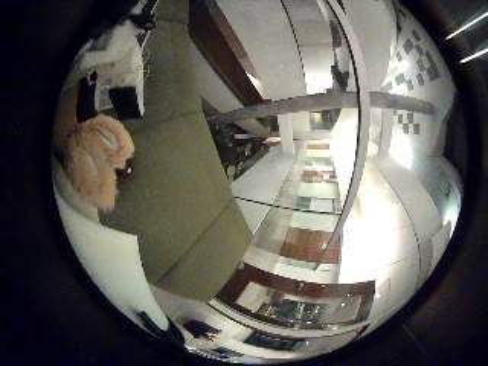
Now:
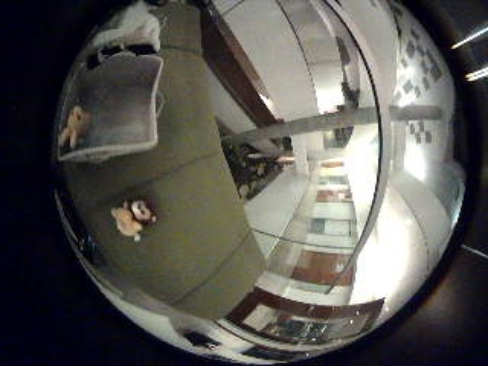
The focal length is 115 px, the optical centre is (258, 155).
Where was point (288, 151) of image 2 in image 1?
[275, 132]
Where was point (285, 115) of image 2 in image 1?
[273, 94]
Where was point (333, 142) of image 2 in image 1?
[319, 124]
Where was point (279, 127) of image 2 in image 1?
[266, 106]
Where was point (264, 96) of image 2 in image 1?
[251, 75]
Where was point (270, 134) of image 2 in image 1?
[257, 113]
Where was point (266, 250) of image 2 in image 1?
[253, 226]
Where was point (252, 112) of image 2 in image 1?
[238, 91]
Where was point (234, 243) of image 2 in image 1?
[217, 209]
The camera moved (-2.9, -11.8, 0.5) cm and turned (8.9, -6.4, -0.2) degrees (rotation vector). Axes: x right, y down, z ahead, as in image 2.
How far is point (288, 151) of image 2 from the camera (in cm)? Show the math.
Match in image 1: (275, 132)
Lens distortion: small
Corrected for the turn = (275, 132) rotated by (-8.9, 6.4, 0.2) degrees = (288, 150)
Disparity in y = 150 − 151 = -1 px, too small to triangulate
Estimated depth ≈ 725.0 cm
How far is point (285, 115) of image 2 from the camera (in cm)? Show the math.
Match in image 1: (273, 94)
Lens distortion: small
Corrected for the turn = (273, 94) rotated by (-8.9, 6.4, 0.2) degrees = (285, 114)
Disparity in y = 114 − 115 = -1 px, too small to triangulate
Estimated depth ≈ 460.7 cm
